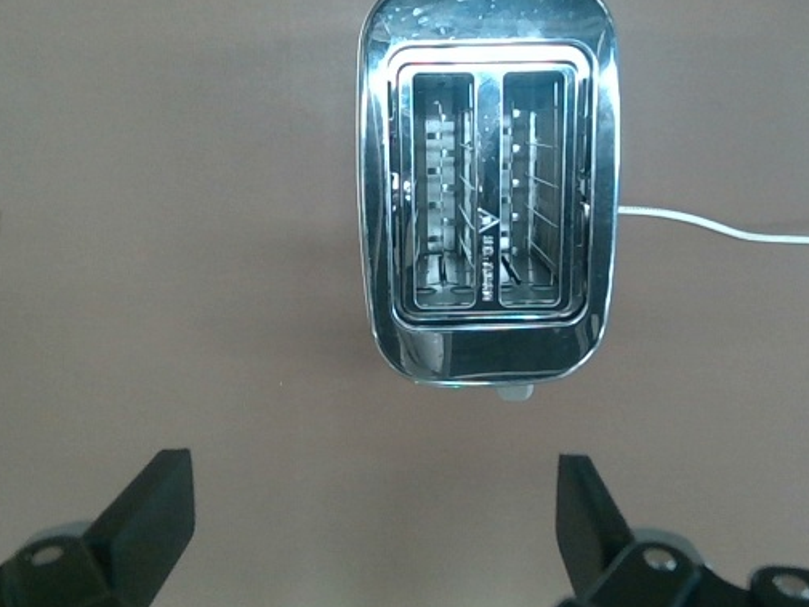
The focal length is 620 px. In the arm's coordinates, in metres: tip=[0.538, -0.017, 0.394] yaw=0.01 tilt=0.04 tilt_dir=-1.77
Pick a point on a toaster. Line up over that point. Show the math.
Toaster: pixel (482, 173)
Going straight down, the gripper lands at: (403, 284)
Offset right in the image: about 0.048 m
Offset up in the image: about 0.067 m
Image right, in the arm's axes = (cos(yaw), sin(yaw)) = (cos(0.01), sin(0.01)) = (1.000, 0.010)
Image up, in the arm's axes = (-sin(yaw), cos(yaw)) = (-0.010, 1.000)
Move = offset right * image right + offset up * image up = 0.048 * (1.000, 0.010) + 0.067 * (-0.010, 1.000) = (0.047, 0.067) m
Target = tip + move = (0.538, -0.017) + (0.047, 0.067) = (0.585, 0.050) m
Distance to move = sqrt(0.047^2 + 0.067^2) = 0.082 m
Lined up before moving (within 0.02 m)? 0.082 >= 0.02, so no
